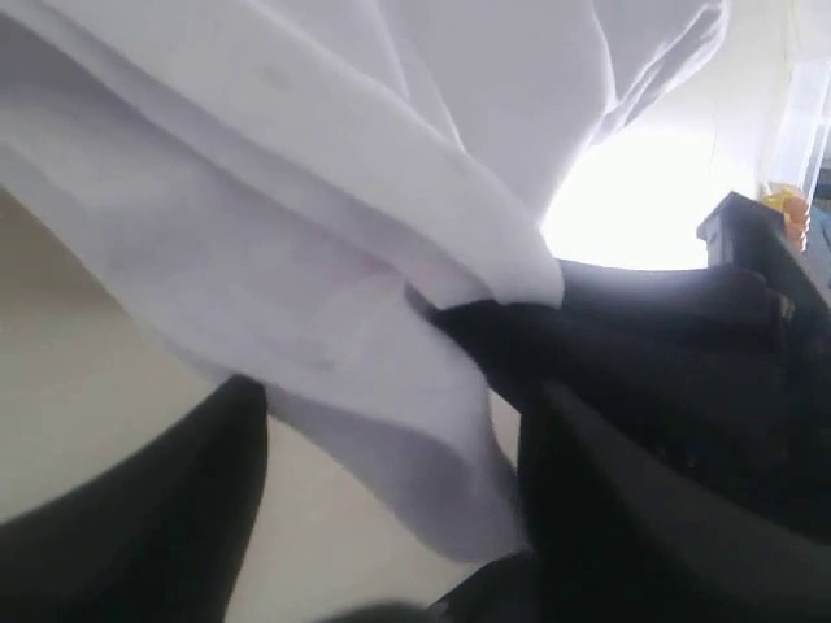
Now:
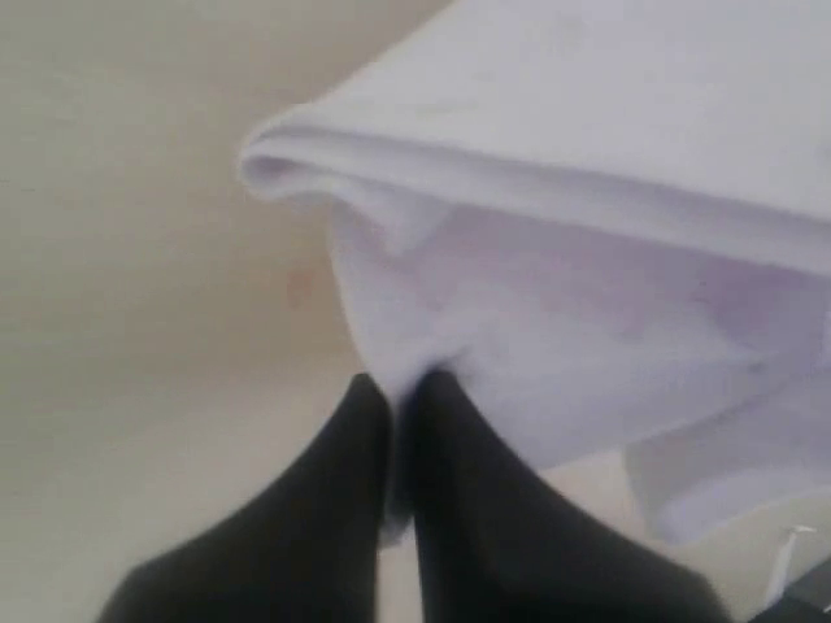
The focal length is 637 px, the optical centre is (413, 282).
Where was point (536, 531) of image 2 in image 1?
on the gripper
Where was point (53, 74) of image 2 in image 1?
out of view
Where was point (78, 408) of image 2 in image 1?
out of view
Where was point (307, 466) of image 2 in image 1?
on the gripper
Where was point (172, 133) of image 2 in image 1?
out of view
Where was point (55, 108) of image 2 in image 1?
out of view
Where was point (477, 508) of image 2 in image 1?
on the gripper
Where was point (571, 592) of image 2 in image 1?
on the gripper
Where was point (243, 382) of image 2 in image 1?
out of view
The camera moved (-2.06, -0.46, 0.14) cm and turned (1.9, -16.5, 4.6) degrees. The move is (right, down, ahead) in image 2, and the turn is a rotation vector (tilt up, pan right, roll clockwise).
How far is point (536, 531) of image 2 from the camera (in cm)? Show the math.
Same point in image 1: it moves with the camera, so can't triangulate
Depth ≈ 6.6 cm
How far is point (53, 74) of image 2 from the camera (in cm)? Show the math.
Same point in image 1: out of view, so can't triangulate
Depth ≈ 14.0 cm
